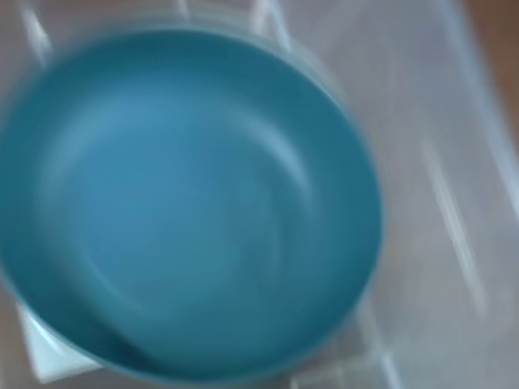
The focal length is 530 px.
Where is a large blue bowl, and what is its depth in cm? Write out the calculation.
Location: (179, 199)
Edge pixels: (5, 115), (361, 293)
Apparent size = √((361 - 5)² + (293 - 115)²) = 398 px
Physical size ≈ 20.6 cm
Distance from the camera = focal length × physical size / apparent size = 530 × 20.6 / 398 = 27.4 cm
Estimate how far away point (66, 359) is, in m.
0.298
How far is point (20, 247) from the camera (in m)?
0.262
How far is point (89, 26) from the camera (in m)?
0.338
